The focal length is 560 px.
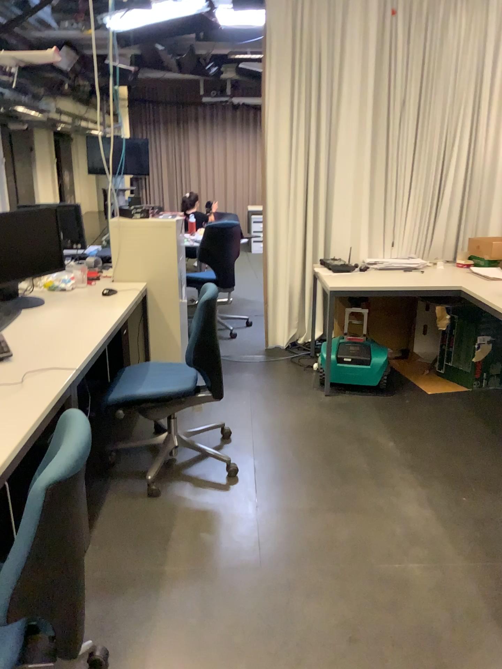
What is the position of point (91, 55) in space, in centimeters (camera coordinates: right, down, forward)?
(-90, -156, 313)

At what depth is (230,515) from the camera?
2.40m

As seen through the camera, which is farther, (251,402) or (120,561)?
(251,402)

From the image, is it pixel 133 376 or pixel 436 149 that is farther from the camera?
pixel 436 149

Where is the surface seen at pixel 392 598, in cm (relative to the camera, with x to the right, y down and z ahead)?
(49, 93, 194)

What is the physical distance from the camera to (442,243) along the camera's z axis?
4.33 metres

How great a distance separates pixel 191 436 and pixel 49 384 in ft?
4.09

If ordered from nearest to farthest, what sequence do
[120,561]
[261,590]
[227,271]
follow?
[261,590], [120,561], [227,271]

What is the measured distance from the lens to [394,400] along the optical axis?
3.59 m

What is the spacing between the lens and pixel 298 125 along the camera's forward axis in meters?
4.04

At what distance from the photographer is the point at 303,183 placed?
4152mm

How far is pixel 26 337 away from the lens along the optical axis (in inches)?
96.4

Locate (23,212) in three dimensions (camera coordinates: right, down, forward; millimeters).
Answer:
(-1174, -621, 2865)

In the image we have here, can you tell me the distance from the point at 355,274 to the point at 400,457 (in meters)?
1.41

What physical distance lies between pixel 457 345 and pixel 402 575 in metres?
2.10

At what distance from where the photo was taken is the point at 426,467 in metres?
2.77

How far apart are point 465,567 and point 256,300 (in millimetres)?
3052

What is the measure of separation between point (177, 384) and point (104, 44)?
6.50 feet

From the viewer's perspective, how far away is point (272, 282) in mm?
4359

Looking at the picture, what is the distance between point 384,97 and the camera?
13.2 ft

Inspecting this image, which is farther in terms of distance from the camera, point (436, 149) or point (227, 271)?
point (227, 271)

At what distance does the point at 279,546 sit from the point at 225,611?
39cm

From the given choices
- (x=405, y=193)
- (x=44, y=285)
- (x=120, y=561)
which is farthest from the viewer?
(x=405, y=193)
